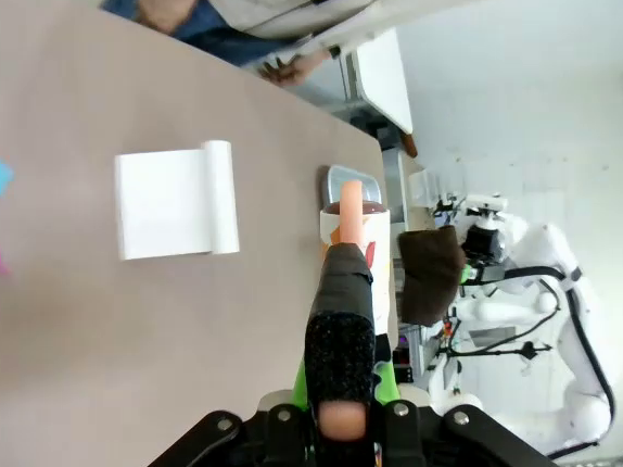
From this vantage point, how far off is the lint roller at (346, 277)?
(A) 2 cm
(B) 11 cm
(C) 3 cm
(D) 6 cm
B
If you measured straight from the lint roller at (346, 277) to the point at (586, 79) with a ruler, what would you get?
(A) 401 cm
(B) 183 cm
A
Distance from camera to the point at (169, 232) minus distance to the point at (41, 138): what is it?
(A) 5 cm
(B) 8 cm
B
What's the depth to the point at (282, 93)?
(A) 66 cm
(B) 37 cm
A
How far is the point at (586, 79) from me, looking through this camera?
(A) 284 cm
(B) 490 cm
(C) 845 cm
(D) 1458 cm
A
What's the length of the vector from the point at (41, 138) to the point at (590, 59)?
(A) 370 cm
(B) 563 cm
A
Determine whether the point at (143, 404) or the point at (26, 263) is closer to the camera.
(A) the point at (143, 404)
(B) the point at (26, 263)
B
